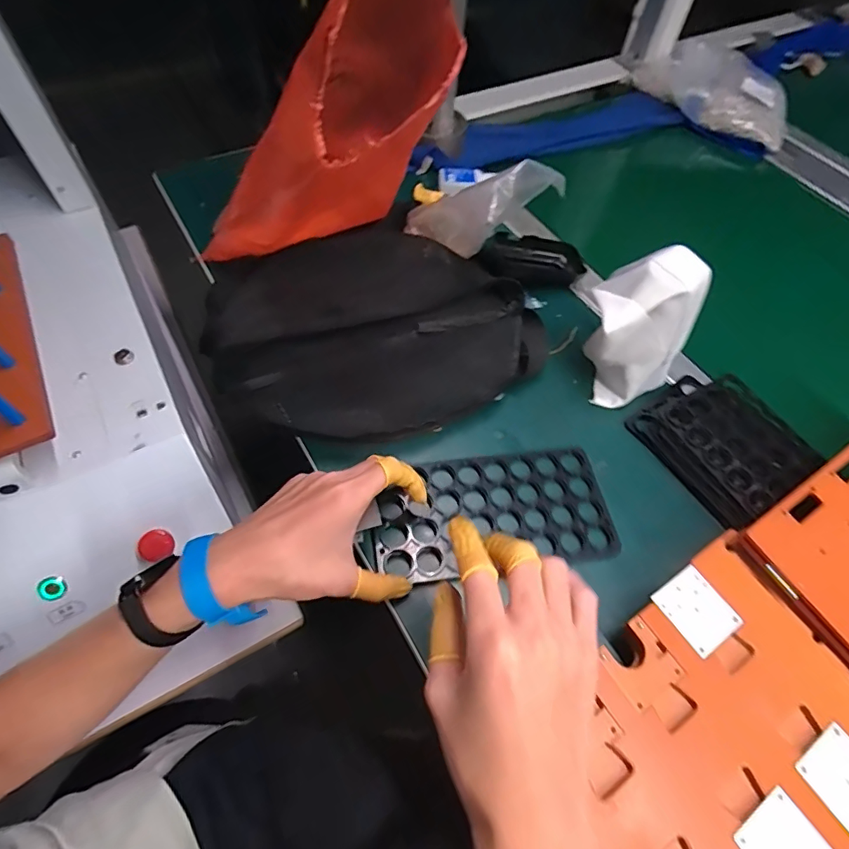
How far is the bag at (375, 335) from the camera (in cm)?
48.4
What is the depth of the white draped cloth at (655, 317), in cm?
45.5
